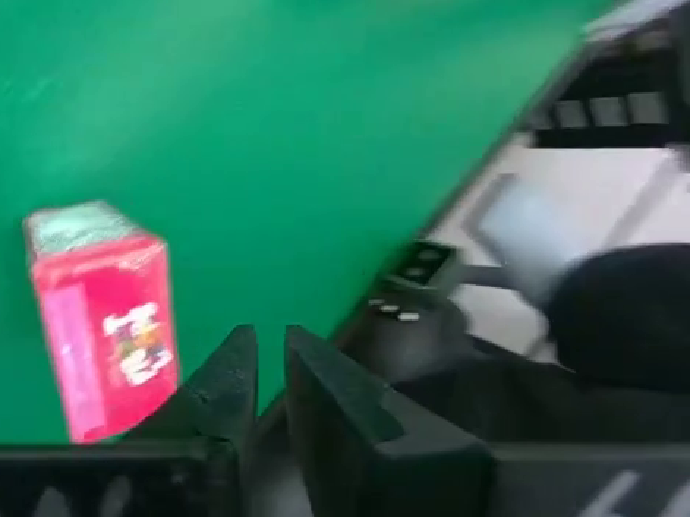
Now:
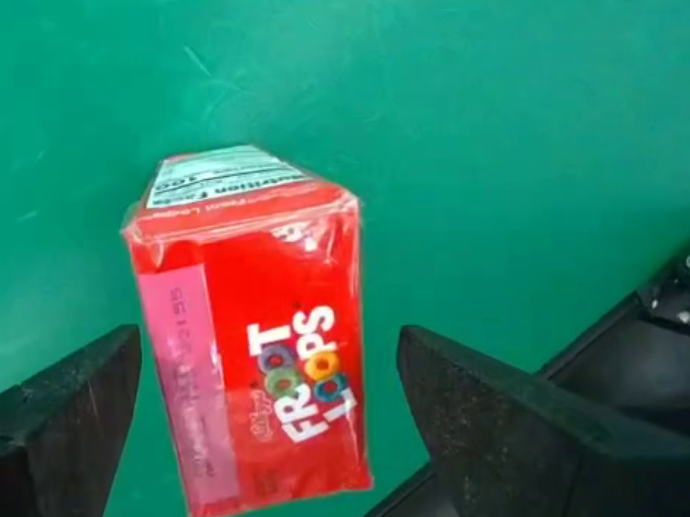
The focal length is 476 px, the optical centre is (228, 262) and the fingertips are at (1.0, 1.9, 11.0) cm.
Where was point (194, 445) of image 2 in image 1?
[79, 389]
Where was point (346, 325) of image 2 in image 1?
[161, 313]
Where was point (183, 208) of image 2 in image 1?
[67, 253]
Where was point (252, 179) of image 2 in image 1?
[103, 234]
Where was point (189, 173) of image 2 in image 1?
[61, 230]
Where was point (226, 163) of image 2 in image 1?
[82, 222]
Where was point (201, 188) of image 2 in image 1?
[72, 240]
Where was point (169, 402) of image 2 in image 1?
[58, 367]
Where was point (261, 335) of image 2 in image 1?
[113, 322]
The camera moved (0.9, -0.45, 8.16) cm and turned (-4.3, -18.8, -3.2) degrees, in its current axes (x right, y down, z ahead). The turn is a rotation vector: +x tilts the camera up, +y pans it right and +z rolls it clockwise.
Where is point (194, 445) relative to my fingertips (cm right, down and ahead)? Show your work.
Match in image 1: (79, 389)
Lens distortion: small
Corrected for the turn = (79, 389) rotated by (4.3, 18.8, 3.2) degrees = (235, 342)
Parallax in y = 342 - 445 = -103 px
Pixels from centre = 342 - 262 = 80 px
Depth = (focal length · move down - pixels from centre · move ahead) / parallax = (476 · (-0.45) - 80 · 8.16) / (-103) = (-214.2 - 652.8) / (-103) = -867 / (-103) = 8.4 cm
Right of the camera = (x - centre x) · depth / focal length = (194 - 228) · 8.4 / 476 = -0.6 cm
Down from the camera = (y - centre y) · depth / focal length = (445 - 262) · 8.4 / 476 = 3.2 cm
Offset = (right, down, depth) - fingertips = (-0.6, 3.2, 8.4) - (1.0, 1.9, 11.0) = (-1.6, 1.3, -2.6) cm
Is that point where the fingertips would close? maybe
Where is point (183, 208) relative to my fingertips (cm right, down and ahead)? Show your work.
Match in image 1: (67, 253)
Lens distortion: small
Corrected for the turn = (67, 253) rotated by (4.3, 18.8, 3.2) degrees = (230, 214)
Parallax in x = 230 - 183 = 47 px
Pixels from centre = 230 - 228 = 2 px
Depth = (focal length · move right - pixels from centre · move ahead) / parallax = (476 · 0.9 - 2 · 8.16) / 47 = (428.4 - 16.32) / 47 = 412.08 / 47 = 8.8 cm
Right of the camera = (x - centre x) · depth / focal length = (183 - 228) · 8.8 / 476 = -0.8 cm
Down from the camera = (y - centre y) · depth / focal length = (208 - 262) · 8.8 / 476 = -1.0 cm
Offset = (right, down, depth) - fingertips = (-0.8, -1.0, 8.8) - (1.0, 1.9, 11.0) = (-1.8, -2.9, -2.2) cm
Is that point where the fingertips would close? no
